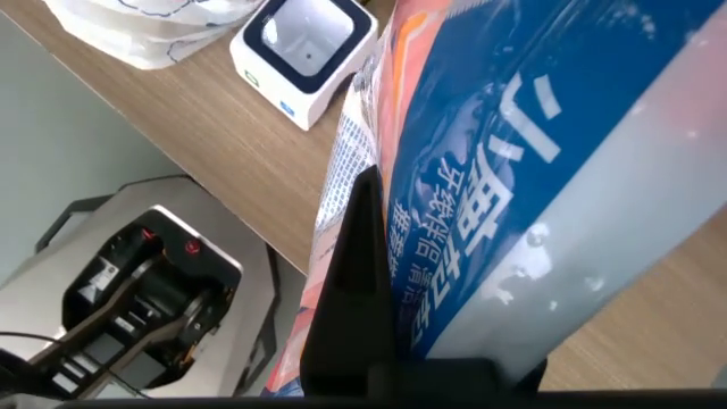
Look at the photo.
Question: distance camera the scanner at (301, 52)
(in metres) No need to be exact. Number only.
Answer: 0.33

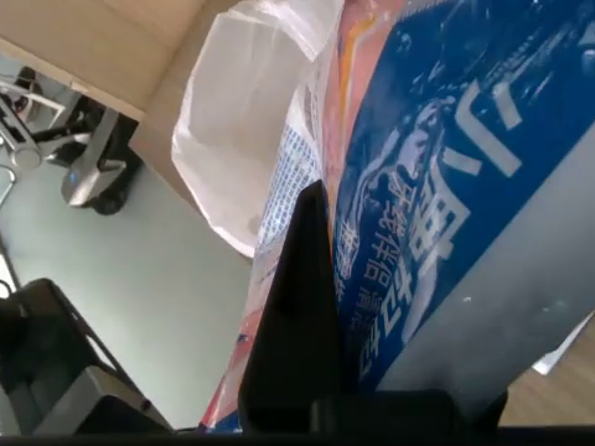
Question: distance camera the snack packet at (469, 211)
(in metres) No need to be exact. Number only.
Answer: 0.05

